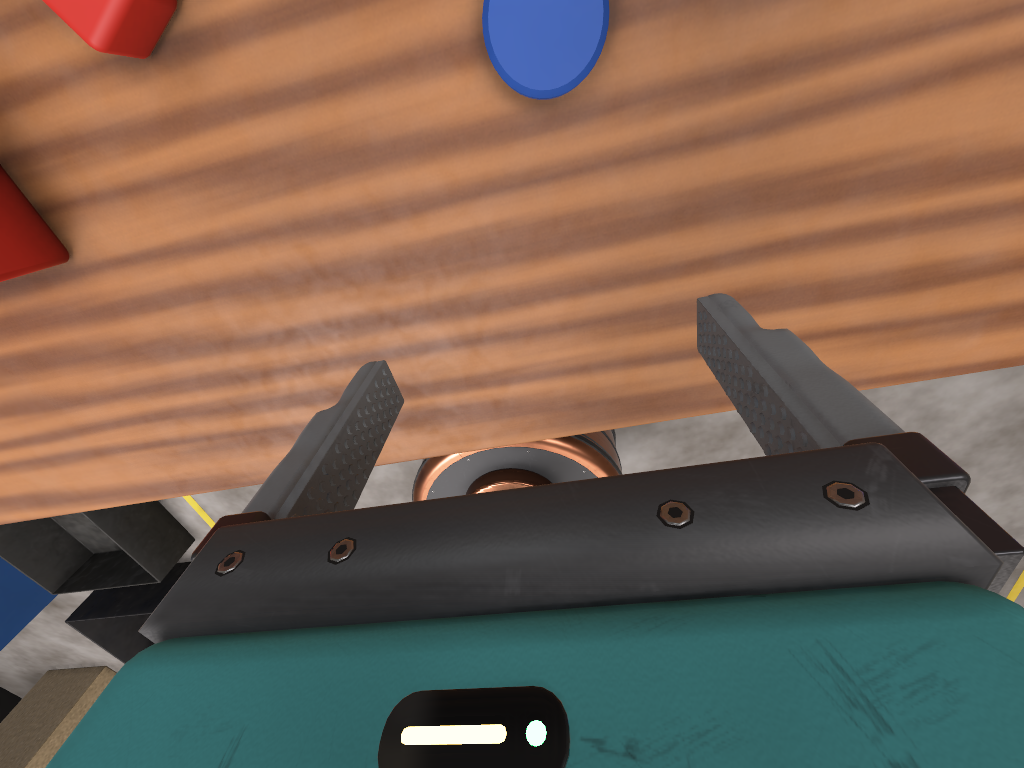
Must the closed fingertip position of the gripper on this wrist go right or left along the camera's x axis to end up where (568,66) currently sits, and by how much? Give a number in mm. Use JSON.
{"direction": "right", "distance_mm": 32}

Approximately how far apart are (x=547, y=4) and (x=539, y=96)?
5.2cm

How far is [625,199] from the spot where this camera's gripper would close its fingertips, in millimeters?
282

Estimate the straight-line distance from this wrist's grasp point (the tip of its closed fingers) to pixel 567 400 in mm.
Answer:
341

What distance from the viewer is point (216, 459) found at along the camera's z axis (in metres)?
0.569

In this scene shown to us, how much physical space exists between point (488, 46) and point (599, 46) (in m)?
0.080

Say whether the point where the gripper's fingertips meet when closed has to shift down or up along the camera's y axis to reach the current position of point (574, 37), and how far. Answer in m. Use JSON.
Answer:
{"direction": "up", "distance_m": 0.234}

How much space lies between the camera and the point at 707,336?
13.0 cm

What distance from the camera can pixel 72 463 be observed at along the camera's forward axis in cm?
58.9

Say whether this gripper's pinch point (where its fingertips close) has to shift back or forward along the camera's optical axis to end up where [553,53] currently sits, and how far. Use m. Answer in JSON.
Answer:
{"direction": "forward", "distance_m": 0.148}

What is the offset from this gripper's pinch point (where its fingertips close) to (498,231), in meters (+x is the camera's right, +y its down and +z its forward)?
(-0.021, -0.132, 0.239)

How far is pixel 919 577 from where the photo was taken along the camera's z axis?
4.5 centimetres

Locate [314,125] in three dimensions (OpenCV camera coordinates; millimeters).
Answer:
(-167, -219, 353)

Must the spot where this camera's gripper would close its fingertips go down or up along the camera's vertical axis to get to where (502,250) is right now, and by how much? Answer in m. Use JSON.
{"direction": "up", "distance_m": 0.117}

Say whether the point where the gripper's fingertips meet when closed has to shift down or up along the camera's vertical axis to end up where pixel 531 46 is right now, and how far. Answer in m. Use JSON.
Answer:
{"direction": "up", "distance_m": 0.231}

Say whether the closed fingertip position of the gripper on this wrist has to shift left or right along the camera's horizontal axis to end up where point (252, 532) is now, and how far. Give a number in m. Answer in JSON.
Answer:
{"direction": "left", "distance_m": 0.055}

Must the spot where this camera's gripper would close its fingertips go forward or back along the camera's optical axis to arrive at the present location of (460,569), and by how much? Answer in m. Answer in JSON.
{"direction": "back", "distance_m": 0.094}

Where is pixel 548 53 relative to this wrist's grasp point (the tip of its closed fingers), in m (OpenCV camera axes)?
(0.017, -0.227, 0.148)

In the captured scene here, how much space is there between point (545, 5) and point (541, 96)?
0.052 meters

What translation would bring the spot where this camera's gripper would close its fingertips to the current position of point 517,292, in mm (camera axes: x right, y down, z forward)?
(-3, -81, 269)
